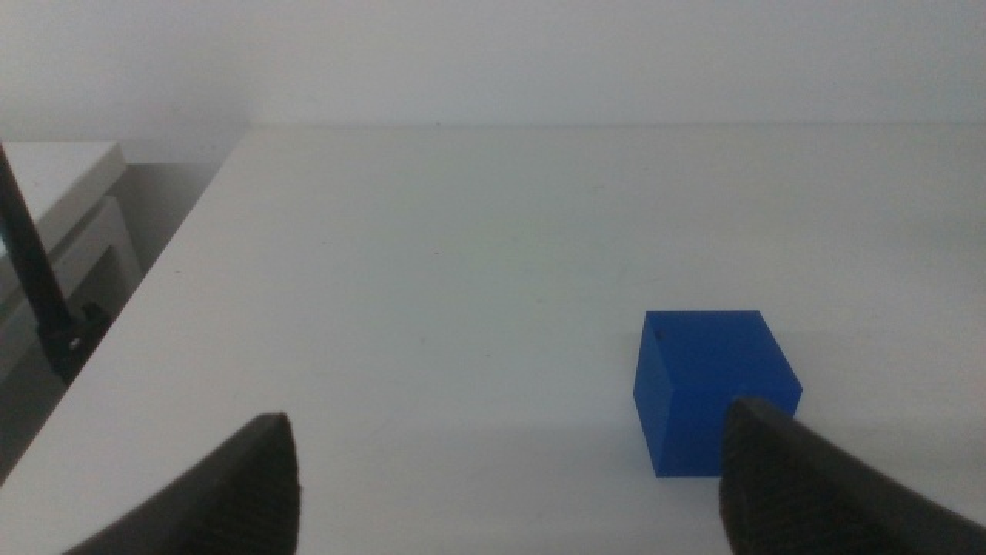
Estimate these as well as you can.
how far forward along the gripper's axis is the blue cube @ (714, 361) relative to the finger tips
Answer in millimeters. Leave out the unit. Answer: 148
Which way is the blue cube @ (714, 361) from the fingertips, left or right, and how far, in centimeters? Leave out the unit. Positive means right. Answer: 8.5
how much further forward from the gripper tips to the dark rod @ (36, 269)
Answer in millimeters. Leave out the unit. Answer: 301
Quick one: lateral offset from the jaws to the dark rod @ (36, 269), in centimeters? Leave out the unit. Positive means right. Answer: -28.2
